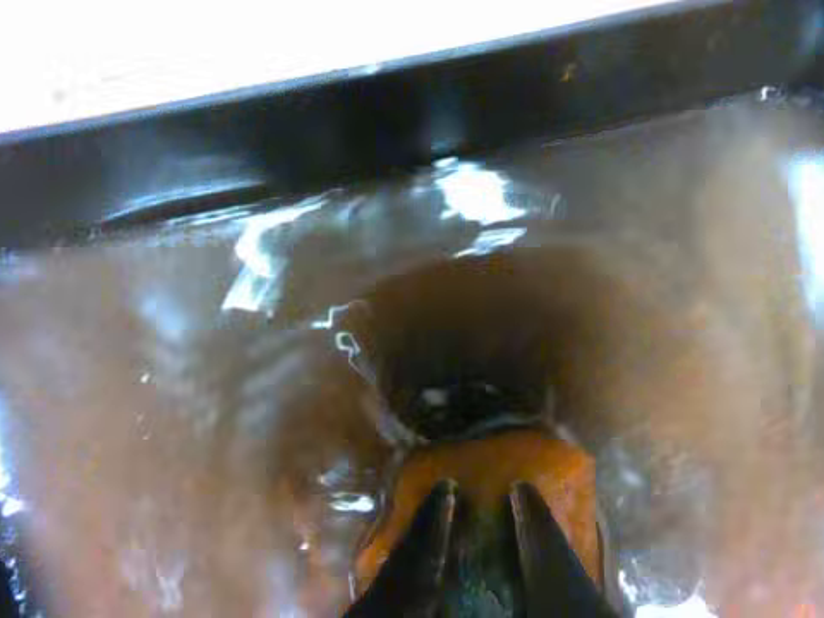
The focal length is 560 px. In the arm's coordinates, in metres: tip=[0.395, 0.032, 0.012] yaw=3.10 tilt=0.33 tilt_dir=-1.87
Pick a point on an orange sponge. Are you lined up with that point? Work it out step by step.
Orange sponge: at (484, 498)
Where the gripper would land: (479, 511)
Offset right in the image ≈ 0.000 m
Offset up in the image ≈ 0.005 m
Image right, in the arm's axes = (cos(yaw), sin(yaw)) = (cos(3.10), sin(3.10)) = (-0.999, 0.042)
Image up, in the arm's axes = (-sin(yaw), cos(yaw)) = (-0.042, -0.999)
Move = offset right × image right + offset up × image up = 0.000 × (-0.999, 0.042) + 0.005 × (-0.042, -0.999) = (0.000, -0.005) m
Goal = tip + move = (0.395, 0.032) + (0.000, -0.005) = (0.395, 0.027) m
Length of the move = √(0.000² + (-0.005)²) = 0.005 m
Lined up (within 0.02 m)? 0.005 < 0.02, so yes
